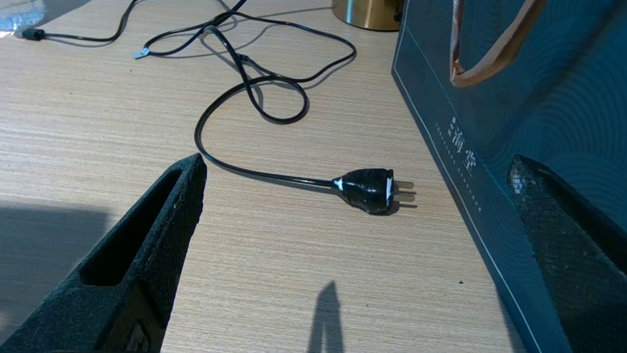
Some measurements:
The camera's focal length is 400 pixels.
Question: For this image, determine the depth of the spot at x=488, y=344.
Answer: 23.1 centimeters

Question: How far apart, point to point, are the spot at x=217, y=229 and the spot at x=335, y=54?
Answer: 26.3 centimeters

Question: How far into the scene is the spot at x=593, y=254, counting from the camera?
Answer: 7.8 centimeters

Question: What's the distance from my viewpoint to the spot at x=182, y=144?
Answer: 34.1 centimeters

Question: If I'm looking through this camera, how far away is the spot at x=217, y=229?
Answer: 28.1 centimeters

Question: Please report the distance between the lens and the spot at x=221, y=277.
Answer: 25.5 centimeters

